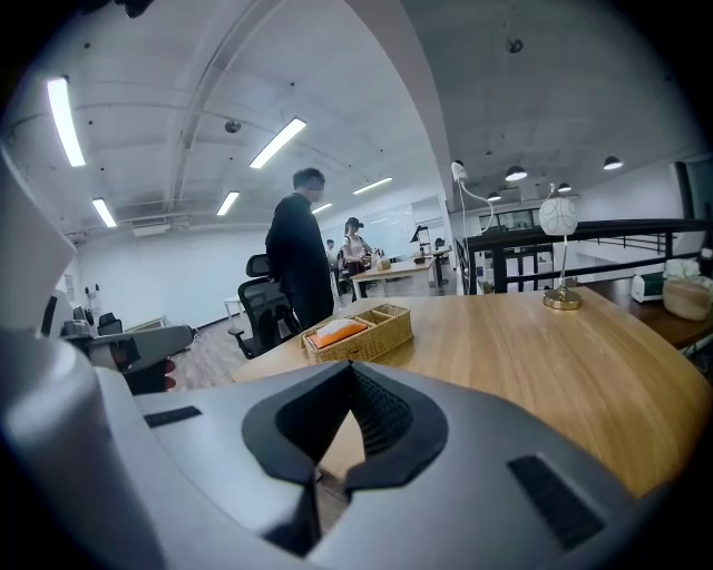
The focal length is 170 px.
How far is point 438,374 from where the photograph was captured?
12.31 inches

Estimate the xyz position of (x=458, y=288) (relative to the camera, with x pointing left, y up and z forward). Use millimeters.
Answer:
(-1884, -160, 2748)

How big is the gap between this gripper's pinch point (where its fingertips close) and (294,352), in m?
0.51

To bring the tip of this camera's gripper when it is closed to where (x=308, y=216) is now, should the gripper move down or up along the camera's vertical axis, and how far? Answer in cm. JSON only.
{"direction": "up", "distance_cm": 44.7}

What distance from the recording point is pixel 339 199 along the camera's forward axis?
5.88 meters

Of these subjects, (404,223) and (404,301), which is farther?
(404,223)

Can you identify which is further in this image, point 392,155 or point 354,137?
point 392,155

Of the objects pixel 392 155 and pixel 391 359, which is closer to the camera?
pixel 391 359

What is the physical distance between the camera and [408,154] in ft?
13.50

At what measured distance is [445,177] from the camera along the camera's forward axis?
2.60 metres

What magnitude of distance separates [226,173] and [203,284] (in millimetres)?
3002

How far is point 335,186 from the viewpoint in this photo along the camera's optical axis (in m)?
5.53

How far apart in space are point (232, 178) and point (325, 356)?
5.02 m

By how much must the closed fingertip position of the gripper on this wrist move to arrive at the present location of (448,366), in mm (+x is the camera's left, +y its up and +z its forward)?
(-220, -143, 219)

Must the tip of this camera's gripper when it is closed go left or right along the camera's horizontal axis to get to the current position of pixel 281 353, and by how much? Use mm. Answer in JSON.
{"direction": "left", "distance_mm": 248}

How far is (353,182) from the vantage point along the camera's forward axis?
5286 mm

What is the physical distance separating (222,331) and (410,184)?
6641 mm

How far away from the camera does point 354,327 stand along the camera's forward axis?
1.441 feet

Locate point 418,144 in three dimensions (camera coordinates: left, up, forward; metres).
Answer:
(-1.690, 3.574, 3.548)

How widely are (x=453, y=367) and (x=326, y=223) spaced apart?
6639 mm

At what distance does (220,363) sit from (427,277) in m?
2.97

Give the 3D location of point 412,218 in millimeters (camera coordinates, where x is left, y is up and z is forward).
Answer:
(-1865, 1948, 5002)

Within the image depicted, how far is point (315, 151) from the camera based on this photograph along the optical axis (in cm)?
337.4

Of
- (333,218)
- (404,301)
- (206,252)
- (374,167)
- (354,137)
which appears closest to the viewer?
(404,301)

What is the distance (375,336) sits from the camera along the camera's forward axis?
420 millimetres

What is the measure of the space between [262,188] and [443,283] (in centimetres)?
560.9

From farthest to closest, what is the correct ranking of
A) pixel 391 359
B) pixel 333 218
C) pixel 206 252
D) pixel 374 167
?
pixel 333 218, pixel 374 167, pixel 206 252, pixel 391 359
